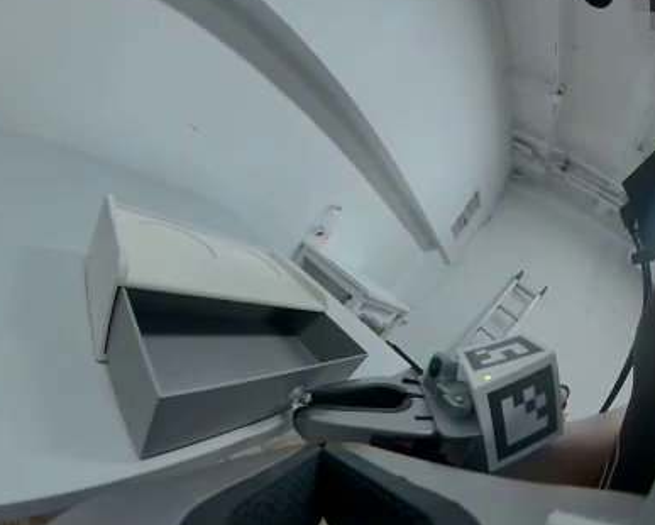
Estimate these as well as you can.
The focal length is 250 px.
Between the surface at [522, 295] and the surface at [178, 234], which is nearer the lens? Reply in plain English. The surface at [178, 234] is the nearer one.
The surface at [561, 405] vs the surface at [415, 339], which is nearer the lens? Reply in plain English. The surface at [561, 405] is the nearer one.
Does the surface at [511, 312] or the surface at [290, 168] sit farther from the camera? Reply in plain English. Probably the surface at [511, 312].
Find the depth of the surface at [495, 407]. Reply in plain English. I'd say 0.12 m.
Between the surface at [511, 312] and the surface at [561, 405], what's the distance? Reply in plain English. It comes to 3.26 m.
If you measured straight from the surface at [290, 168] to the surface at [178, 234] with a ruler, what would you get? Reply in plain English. About 1.13 m apart.
